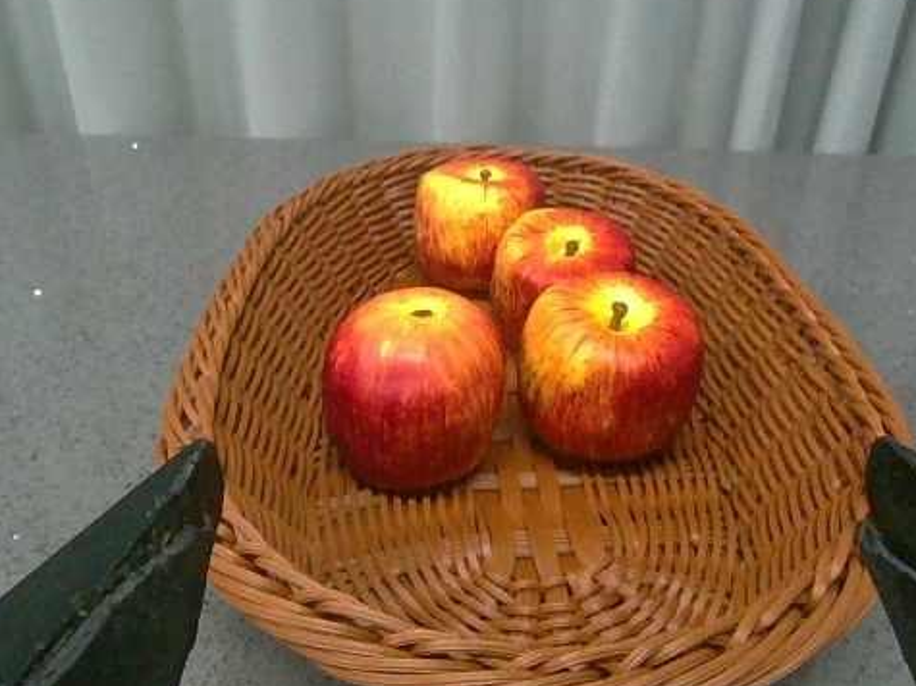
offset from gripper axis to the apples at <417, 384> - 23 mm to the left and 85 mm down
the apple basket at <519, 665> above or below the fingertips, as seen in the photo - below
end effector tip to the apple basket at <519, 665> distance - 88 mm
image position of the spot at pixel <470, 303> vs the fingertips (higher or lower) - higher
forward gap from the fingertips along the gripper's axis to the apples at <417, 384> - 128 mm
